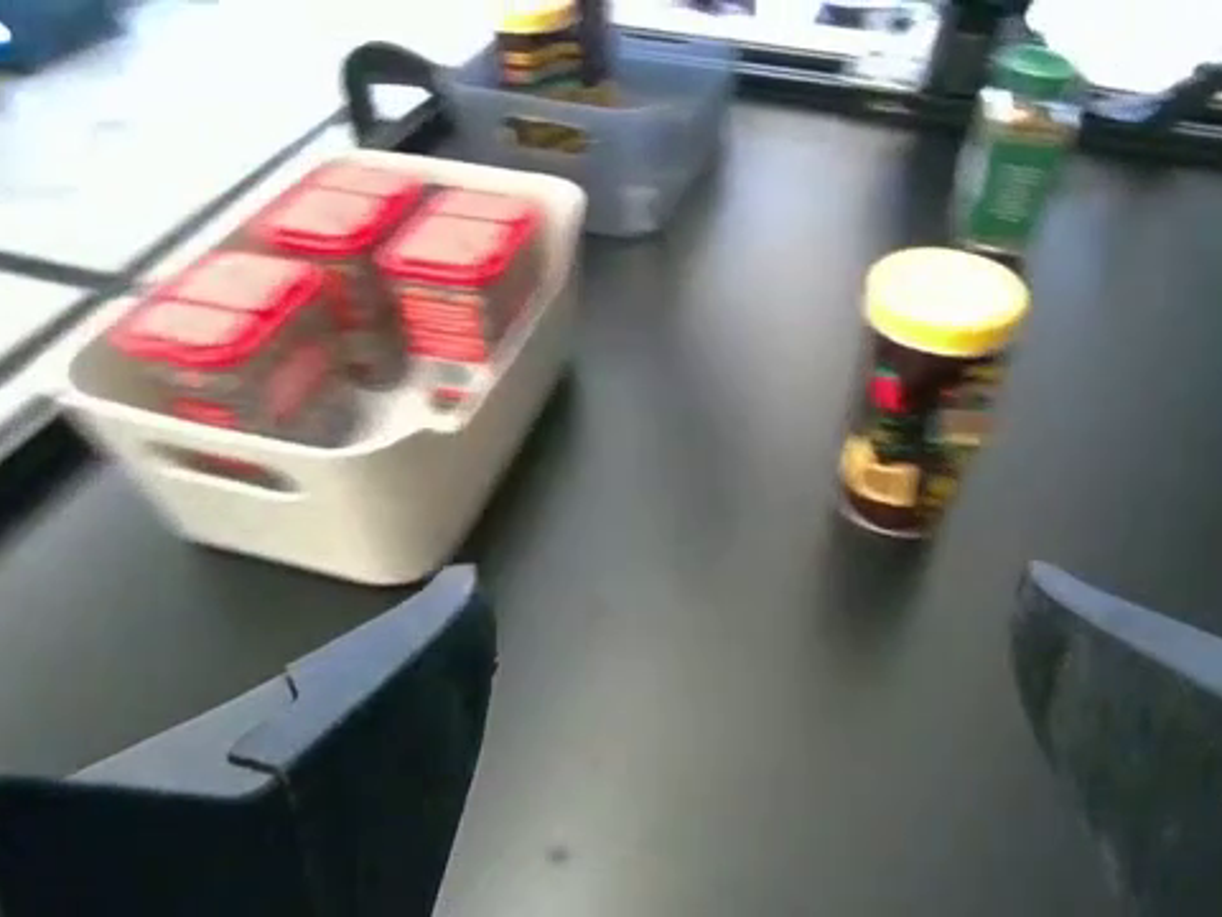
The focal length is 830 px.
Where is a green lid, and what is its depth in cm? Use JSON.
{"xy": [1037, 75], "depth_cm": 42.5}
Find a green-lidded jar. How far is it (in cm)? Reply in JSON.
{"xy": [1027, 123], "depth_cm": 44.1}
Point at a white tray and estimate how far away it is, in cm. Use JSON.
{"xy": [375, 508], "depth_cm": 28.6}
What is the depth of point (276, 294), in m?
0.312
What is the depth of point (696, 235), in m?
0.507
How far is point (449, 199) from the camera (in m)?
0.360
